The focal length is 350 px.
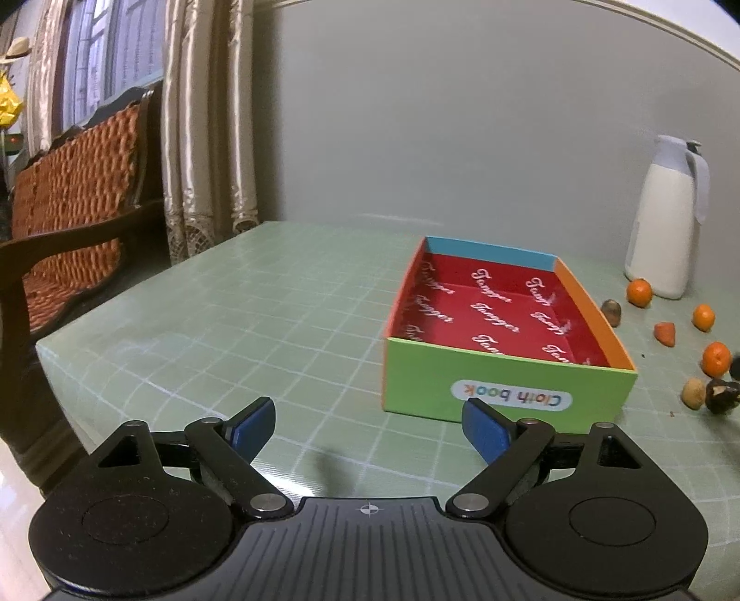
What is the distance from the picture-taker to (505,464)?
0.074 m

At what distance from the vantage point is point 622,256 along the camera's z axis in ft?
1.739

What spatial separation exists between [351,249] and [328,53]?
1.439 feet

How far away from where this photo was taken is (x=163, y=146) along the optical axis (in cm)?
55.9

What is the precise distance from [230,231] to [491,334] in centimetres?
62.1

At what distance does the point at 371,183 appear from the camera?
64.9 centimetres

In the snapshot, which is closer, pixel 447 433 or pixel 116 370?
pixel 447 433

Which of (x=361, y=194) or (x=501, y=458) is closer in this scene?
(x=501, y=458)

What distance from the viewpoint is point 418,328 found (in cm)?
31.8

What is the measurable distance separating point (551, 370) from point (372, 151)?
1.898 ft

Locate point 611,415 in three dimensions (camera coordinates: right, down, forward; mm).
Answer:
(158, 63, 180)

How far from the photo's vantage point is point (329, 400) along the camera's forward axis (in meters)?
0.230

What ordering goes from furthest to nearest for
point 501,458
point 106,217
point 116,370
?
1. point 106,217
2. point 116,370
3. point 501,458

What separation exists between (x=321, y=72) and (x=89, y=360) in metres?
0.657

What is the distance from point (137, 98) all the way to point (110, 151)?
15.8 cm

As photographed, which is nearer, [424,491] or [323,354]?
[424,491]

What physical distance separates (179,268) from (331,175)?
37.5 centimetres

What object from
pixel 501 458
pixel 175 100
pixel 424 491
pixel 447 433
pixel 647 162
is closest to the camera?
pixel 501 458

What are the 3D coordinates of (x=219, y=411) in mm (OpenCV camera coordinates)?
(-100, 61, 210)

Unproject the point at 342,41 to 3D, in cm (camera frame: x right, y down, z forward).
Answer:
(-5.5, -56.0, 52.7)

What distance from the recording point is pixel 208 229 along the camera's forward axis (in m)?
0.657

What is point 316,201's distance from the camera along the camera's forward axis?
0.705 meters

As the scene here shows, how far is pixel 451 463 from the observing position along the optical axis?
0.181 m
